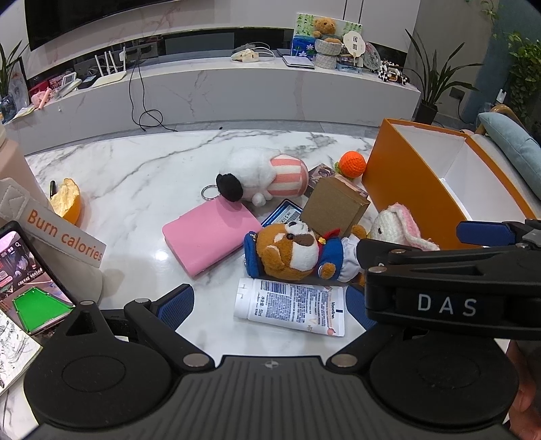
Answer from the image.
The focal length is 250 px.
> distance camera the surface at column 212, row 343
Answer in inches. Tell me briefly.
The camera is separated from the surface at column 212, row 343 by 8.7in.
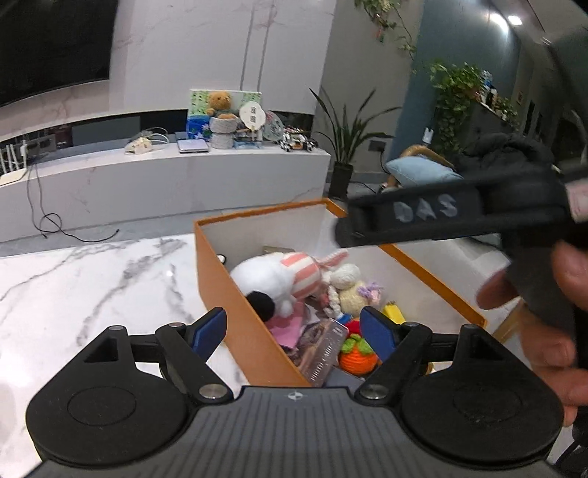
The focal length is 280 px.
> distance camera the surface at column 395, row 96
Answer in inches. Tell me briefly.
The camera is separated from the surface at column 395, row 96 by 65.1in.
